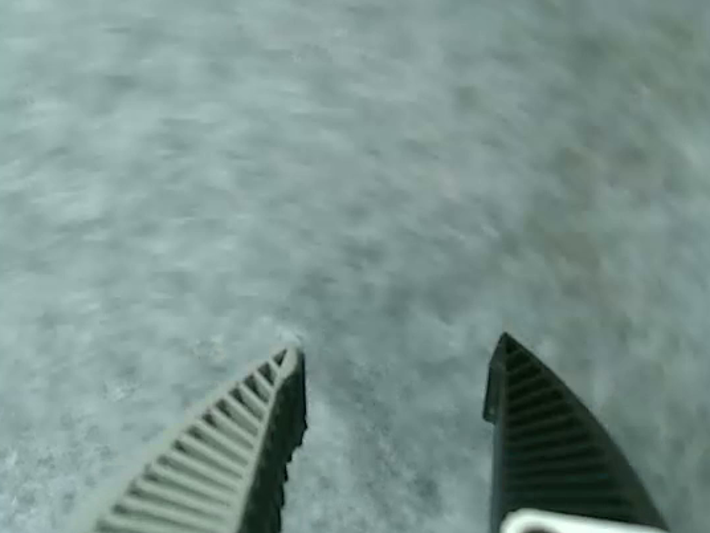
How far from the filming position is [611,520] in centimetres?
7.9

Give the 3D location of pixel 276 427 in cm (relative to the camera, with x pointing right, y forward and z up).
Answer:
(-1.4, 10.4, -2.8)

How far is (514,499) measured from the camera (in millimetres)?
85

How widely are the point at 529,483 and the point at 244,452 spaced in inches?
1.74

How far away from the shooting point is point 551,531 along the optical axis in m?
0.074

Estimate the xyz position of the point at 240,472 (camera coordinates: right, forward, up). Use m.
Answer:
(-0.018, 0.092, -0.032)

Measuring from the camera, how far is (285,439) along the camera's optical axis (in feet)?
0.362

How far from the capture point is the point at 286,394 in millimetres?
112

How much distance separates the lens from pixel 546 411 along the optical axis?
0.337 feet

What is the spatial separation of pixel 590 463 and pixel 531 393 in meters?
0.019

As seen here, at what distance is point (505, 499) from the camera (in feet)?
0.279

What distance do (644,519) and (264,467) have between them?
0.184 ft

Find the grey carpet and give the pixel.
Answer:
[376, 155]

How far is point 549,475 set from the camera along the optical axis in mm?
89
